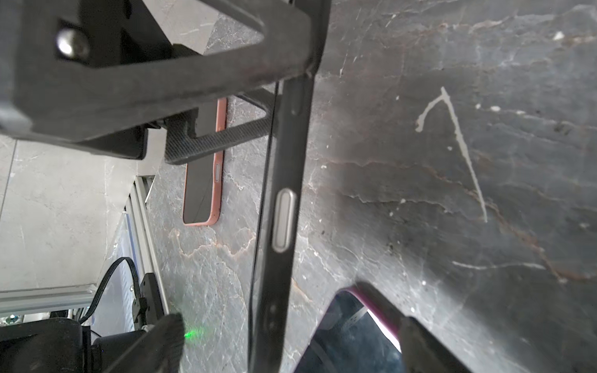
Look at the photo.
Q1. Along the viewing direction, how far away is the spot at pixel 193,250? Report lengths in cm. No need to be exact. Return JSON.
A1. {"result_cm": 31}

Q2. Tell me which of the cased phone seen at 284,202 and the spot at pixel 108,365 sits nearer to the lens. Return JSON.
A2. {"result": "cased phone seen at 284,202"}

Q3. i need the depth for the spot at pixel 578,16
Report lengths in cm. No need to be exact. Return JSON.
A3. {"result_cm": 11}

